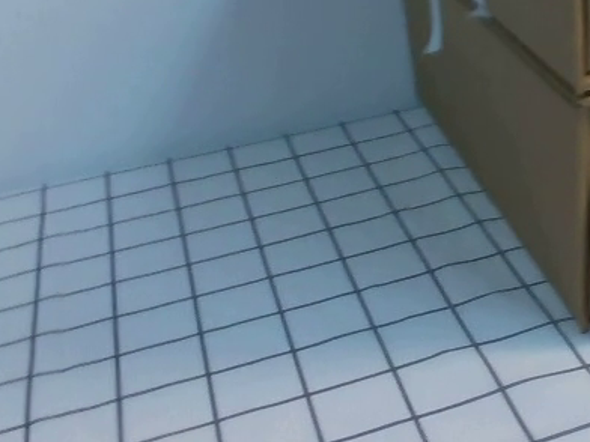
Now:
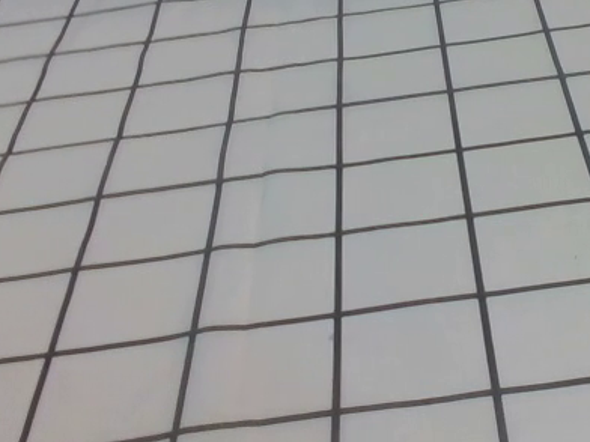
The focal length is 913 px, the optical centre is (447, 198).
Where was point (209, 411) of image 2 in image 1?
out of view
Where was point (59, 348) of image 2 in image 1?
out of view
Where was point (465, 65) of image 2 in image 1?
out of view
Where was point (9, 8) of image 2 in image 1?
out of view
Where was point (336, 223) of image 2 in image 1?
out of view
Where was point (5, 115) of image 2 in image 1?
out of view
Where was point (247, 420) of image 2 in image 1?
out of view
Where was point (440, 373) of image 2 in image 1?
out of view
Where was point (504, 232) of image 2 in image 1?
out of view
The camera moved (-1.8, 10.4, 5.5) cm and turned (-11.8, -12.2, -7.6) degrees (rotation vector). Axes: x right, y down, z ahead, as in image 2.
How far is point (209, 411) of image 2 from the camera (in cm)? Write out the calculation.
Same point in image 1: out of view, so can't triangulate
Depth by eye ≈ 28.8 cm
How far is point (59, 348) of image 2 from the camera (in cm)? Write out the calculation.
Same point in image 1: out of view, so can't triangulate
Depth by eye ≈ 31.8 cm
